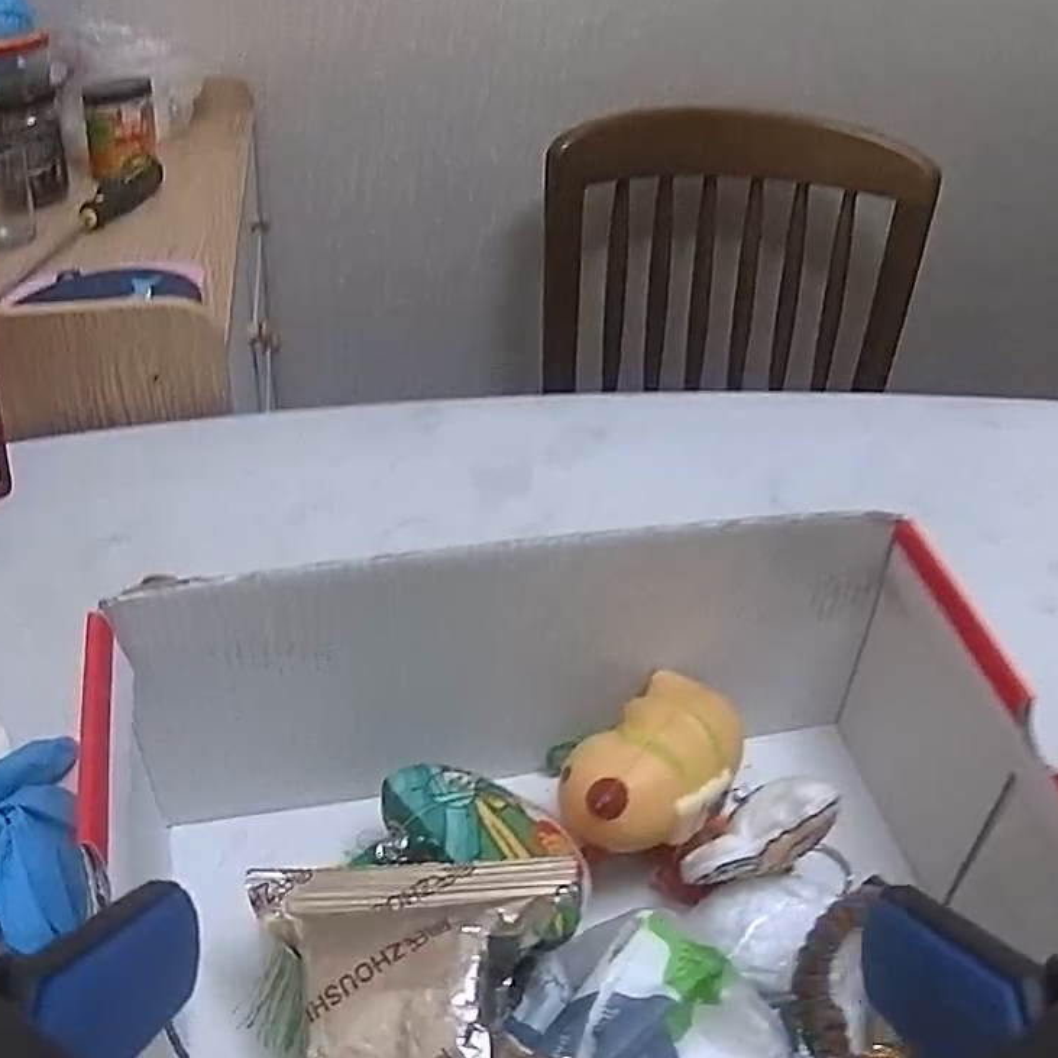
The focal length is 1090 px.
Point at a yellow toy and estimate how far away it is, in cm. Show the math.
Pixel: (644, 783)
Endpoints: (614, 728), (701, 824)
Apparent span = √((701 − 614)² + (824 − 728)²) = 130 px
Physical span ≈ 4.3 cm
Depth = focal length × physical span ÷ apparent span = 1090 × 4.3 ÷ 130 = 36.1 cm
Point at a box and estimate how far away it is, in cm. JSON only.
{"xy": [251, 711], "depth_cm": 36.7}
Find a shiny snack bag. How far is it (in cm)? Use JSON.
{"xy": [411, 954], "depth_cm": 27.8}
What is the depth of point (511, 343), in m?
1.293
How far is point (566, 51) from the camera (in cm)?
105.5
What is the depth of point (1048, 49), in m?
1.103
